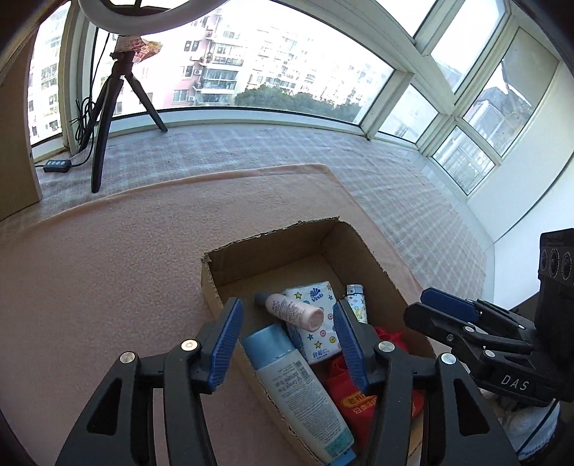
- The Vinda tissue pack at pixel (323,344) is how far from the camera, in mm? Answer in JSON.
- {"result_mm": 188}
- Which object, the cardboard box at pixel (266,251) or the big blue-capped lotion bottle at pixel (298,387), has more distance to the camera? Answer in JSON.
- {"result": "cardboard box"}
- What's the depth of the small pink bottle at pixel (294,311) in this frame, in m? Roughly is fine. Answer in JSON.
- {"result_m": 0.18}
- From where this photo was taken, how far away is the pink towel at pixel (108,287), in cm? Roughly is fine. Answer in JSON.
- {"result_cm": 17}
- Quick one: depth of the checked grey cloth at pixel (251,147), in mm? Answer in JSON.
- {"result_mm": 402}
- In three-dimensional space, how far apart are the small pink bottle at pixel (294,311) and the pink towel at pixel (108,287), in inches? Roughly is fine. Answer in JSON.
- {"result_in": 7}
